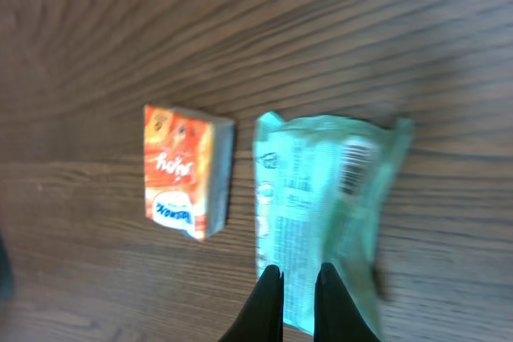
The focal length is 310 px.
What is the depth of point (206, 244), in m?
0.224
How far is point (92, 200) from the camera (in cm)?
26.3
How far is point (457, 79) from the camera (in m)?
0.140
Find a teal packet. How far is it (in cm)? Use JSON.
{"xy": [328, 158], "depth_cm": 15.0}
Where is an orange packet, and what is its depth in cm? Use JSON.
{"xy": [189, 136], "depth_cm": 17.3}
